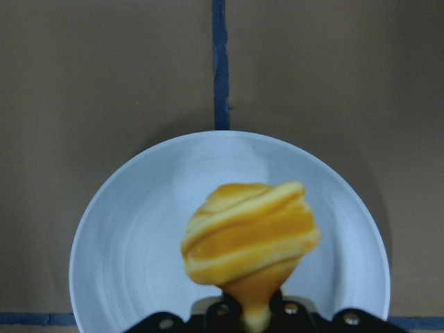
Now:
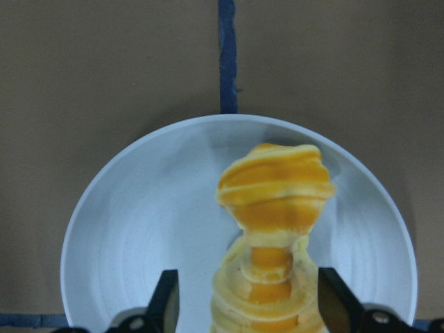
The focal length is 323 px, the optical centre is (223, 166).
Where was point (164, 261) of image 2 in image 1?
[164, 262]
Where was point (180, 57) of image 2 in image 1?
[178, 79]
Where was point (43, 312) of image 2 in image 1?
[51, 311]
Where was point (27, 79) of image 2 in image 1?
[40, 97]
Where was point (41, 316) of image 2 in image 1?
[49, 315]
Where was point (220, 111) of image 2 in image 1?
[214, 126]
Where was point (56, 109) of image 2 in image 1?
[66, 124]
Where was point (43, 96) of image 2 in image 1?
[54, 113]
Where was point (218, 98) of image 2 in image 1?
[212, 114]
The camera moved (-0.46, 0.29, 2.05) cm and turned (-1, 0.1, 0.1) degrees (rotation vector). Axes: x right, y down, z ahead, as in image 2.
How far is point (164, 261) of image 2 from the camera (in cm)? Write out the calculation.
Match in image 1: (164, 262)
Lens distortion: small
Without the rotation = (164, 262) rotated by (1, -0.1, -0.1) degrees = (164, 256)
Shift in y = 256 - 261 = -5 px, too small to triangulate
Depth by eye: about 20.8 cm
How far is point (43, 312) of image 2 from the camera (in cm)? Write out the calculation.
Match in image 1: (51, 311)
Lens distortion: small
Without the rotation = (51, 311) rotated by (1, -0.1, -0.1) degrees = (52, 305)
Shift in x = 52 - 43 = 9 px, too small to triangulate
Depth by eye: about 22.5 cm
